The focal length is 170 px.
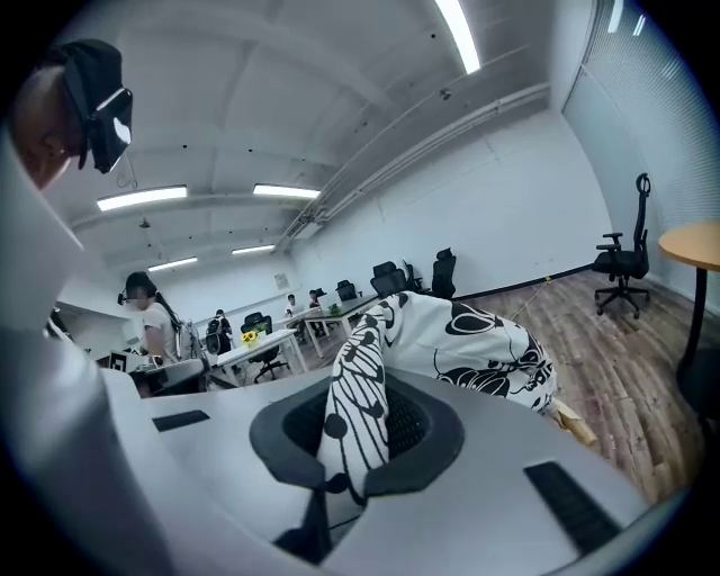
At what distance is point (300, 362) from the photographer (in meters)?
2.03

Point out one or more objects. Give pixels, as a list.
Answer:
- floral cushion (478, 336)

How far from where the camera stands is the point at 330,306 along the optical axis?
2.38m

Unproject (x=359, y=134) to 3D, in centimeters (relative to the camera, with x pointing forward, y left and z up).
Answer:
(289.6, 4.4, 313.9)

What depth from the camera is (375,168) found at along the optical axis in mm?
3521

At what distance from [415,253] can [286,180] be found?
11.531 feet

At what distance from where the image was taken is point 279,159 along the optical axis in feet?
9.33

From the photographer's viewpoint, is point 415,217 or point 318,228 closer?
point 415,217

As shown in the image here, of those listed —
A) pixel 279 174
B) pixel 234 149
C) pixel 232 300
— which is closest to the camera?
pixel 234 149

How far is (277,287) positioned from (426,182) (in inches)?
238.28

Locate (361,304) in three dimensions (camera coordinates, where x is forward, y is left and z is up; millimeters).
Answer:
(2218, -2, -256)

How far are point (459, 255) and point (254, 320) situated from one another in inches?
153.10

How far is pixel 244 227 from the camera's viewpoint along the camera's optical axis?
4.77 metres

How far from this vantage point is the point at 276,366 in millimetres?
2901

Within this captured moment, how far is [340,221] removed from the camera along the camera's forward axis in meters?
5.00

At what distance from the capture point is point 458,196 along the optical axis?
275.8 centimetres

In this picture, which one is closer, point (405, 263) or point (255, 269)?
point (405, 263)

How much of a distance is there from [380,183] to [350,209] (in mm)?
1189
